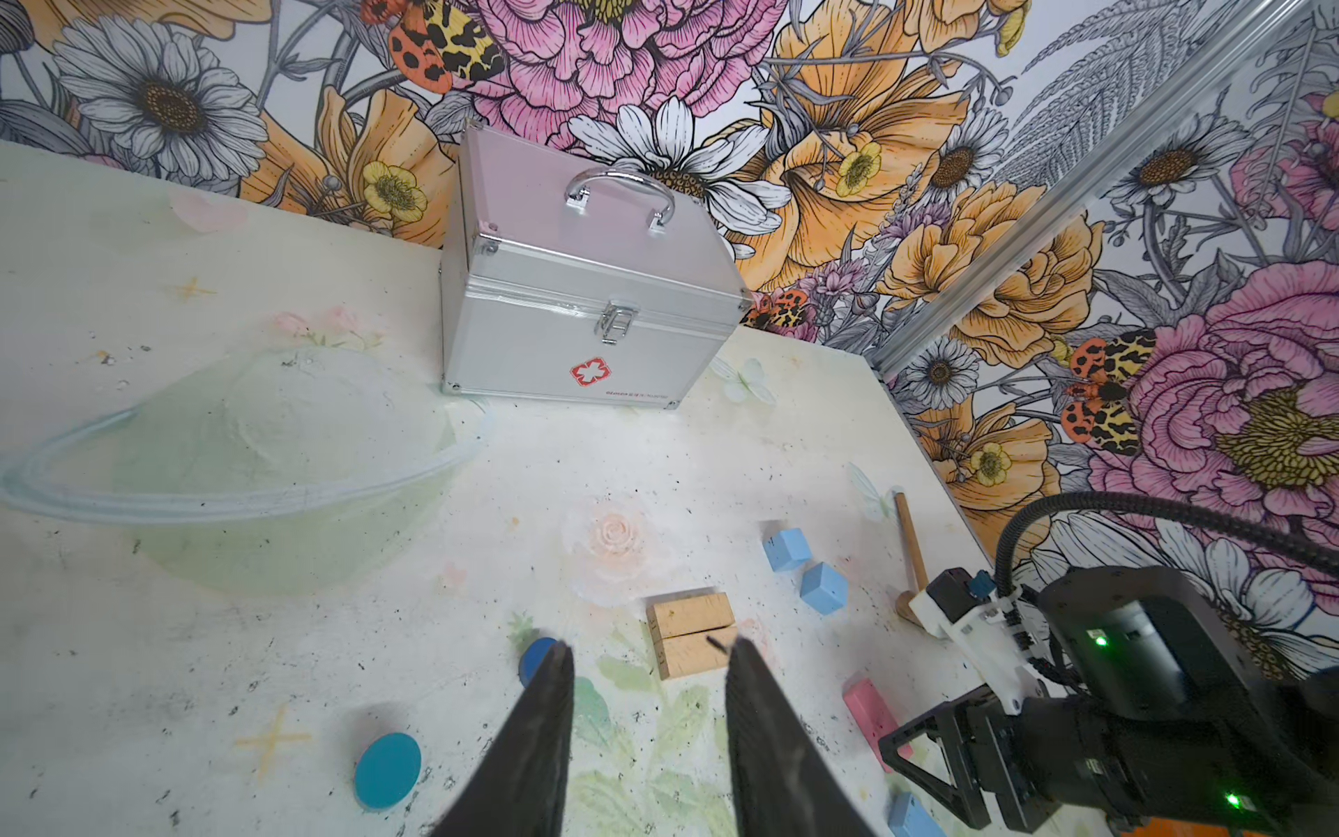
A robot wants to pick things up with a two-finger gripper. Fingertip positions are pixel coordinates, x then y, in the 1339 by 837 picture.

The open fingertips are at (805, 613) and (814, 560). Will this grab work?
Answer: Yes

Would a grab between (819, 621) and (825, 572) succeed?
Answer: Yes

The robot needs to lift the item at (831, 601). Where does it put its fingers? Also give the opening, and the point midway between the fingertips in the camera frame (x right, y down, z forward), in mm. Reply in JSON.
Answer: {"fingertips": [[817, 559], [821, 631]], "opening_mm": 74, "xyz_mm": [168, 179, 472]}

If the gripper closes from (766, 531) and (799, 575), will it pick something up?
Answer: Yes

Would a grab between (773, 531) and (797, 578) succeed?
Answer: Yes

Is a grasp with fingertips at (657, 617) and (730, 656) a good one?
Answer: No

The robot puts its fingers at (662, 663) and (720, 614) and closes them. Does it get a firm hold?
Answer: No

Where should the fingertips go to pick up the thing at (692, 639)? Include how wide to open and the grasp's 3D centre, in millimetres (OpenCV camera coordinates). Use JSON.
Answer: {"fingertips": [[681, 590], [707, 689]], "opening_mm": 73, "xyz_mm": [34, 181, 388]}

